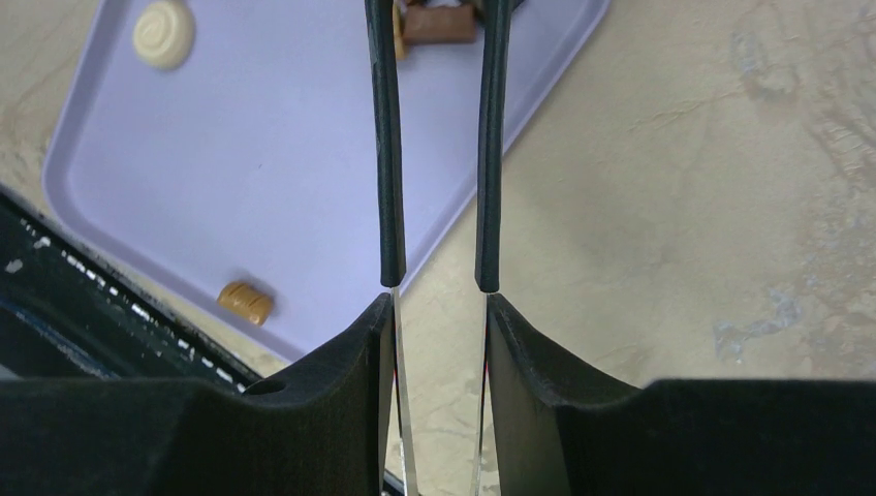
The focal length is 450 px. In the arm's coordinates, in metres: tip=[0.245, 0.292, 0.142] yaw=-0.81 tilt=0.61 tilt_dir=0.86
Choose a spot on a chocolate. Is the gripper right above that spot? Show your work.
Chocolate: pixel (436, 25)
Where the gripper would land: (458, 222)
Error right in the picture: about -0.010 m
Error up in the picture: about 0.102 m
Picture right, in the arm's axes = (cos(yaw), sin(yaw)) = (cos(-0.81), sin(-0.81)) = (0.689, -0.724)
Picture up, in the arm's axes = (-sin(yaw), cos(yaw)) = (0.724, 0.689)
Move = error right * picture right + error up * picture up = -0.010 * (0.689, -0.724) + 0.102 * (0.724, 0.689) = (0.067, 0.078) m
Goal = tip + move = (0.245, 0.292) + (0.067, 0.078) = (0.312, 0.370) m
Distance to move = sqrt(0.067^2 + 0.078^2) = 0.103 m
Lined up (within 0.02 m)? 0.103 >= 0.02, so no
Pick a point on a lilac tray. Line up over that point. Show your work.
Lilac tray: pixel (211, 173)
Where the gripper would land: (458, 222)
Error right in the picture: about -0.151 m
Error up in the picture: about 0.027 m
Picture right, in the arm's axes = (cos(yaw), sin(yaw)) = (cos(-0.81), sin(-0.81)) = (0.689, -0.724)
Picture up, in the arm's axes = (-sin(yaw), cos(yaw)) = (0.724, 0.689)
Move = error right * picture right + error up * picture up = -0.151 * (0.689, -0.724) + 0.027 * (0.724, 0.689) = (-0.084, 0.128) m
Goal = tip + move = (0.245, 0.292) + (-0.084, 0.128) = (0.161, 0.420) m
Distance to move = sqrt((-0.084)^2 + 0.128^2) = 0.153 m
Lined up before moving (within 0.02 m)? 0.153 >= 0.02, so no
